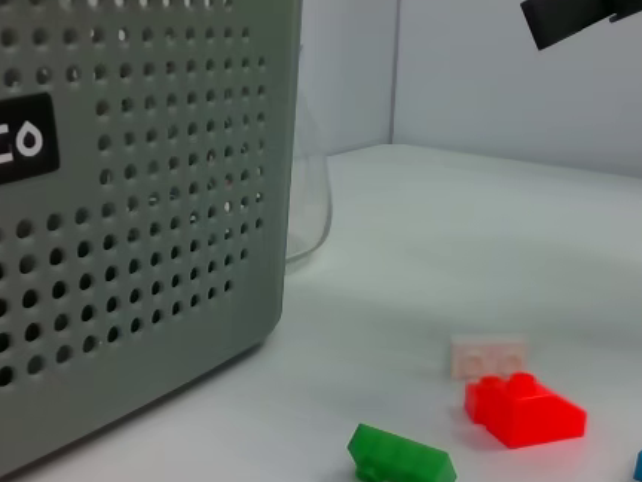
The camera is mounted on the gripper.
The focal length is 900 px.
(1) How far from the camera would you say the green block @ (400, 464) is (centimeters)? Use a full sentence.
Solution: The distance from the camera to the green block @ (400, 464) is 27.0 cm.
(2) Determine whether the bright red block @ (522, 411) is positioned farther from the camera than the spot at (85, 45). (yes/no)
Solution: yes
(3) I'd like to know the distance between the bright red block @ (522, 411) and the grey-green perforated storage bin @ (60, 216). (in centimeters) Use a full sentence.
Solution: The bright red block @ (522, 411) and the grey-green perforated storage bin @ (60, 216) are 16.3 cm apart.
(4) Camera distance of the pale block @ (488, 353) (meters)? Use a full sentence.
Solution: The pale block @ (488, 353) has a depth from the camera of 0.361 m.
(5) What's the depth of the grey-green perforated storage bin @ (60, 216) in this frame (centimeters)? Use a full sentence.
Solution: Seen from the camera, the grey-green perforated storage bin @ (60, 216) lies at a depth of 26.6 cm.
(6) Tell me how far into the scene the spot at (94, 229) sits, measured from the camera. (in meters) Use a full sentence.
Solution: The z-distance from the camera to the spot at (94, 229) is 0.277 m.
